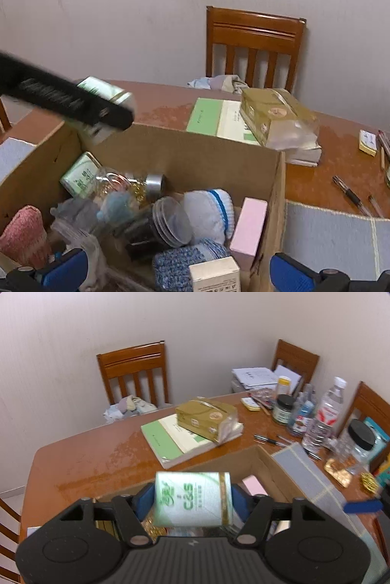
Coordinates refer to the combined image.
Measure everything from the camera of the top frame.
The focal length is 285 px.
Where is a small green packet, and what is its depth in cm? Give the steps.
Pixel: (81, 180)
Edges: (71, 165), (94, 186)
Span in pixels = √((94 − 71)² + (186 − 165)²) = 31 px
Real span ≈ 4.3 cm
Depth = focal length × real span / span in pixels = 285 × 4.3 / 31 = 39.5 cm
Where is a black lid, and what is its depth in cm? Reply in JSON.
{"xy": [157, 227], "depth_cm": 28.1}
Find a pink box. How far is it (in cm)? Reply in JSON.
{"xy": [249, 231], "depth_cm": 30.9}
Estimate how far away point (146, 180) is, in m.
0.371
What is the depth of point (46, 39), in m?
1.290
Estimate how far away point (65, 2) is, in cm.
110.9
